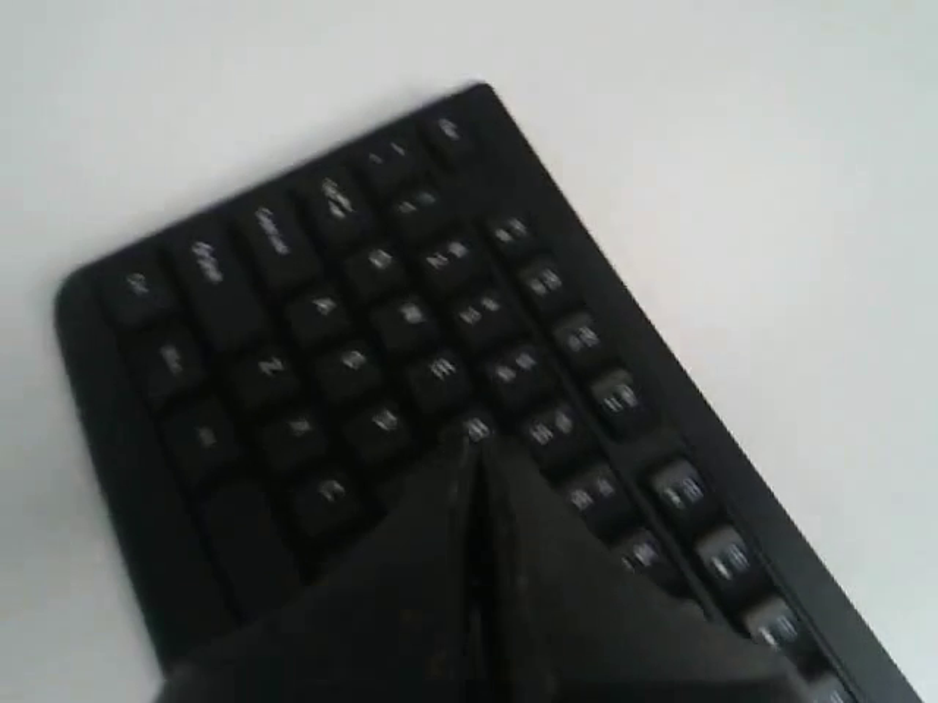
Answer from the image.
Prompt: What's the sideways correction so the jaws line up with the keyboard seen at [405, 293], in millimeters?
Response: Left by 17 millimeters

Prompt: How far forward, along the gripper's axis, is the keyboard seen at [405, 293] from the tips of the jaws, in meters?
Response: 0.082 meters

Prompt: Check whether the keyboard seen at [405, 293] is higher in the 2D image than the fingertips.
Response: Yes

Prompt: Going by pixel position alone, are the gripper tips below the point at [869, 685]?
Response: No

